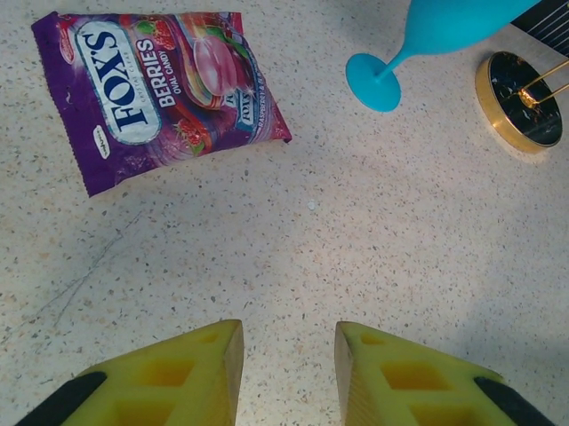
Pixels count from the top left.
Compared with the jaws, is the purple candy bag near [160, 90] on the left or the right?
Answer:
Left.
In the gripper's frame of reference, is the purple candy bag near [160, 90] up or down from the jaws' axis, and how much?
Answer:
Up by 3.8 cm.
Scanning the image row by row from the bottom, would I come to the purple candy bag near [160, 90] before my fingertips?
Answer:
No.
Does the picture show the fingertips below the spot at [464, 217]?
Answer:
Yes.
